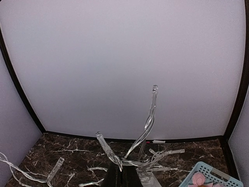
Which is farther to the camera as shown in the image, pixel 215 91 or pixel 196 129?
pixel 196 129

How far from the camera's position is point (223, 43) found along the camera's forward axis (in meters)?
0.352

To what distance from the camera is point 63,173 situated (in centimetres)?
53.1

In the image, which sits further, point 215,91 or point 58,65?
point 58,65

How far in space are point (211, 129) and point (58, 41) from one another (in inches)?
32.25

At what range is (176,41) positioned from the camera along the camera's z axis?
399 millimetres

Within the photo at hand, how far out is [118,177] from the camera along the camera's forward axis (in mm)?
68

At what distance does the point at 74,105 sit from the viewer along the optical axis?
25.98 inches

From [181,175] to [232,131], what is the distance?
13.77 inches

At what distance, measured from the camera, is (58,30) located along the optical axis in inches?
18.48

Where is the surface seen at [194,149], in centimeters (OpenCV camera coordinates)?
(34.4, 25.7, 51.9)

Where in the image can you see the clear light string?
[148,118]

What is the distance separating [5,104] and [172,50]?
3.044ft

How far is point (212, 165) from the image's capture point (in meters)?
0.415

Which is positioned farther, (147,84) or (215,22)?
(147,84)

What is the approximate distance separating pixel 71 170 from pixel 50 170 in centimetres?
12.7

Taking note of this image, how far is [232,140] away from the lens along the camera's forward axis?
1.586 feet

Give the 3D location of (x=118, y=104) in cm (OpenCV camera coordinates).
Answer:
(-0.9, 5.0, 59.0)
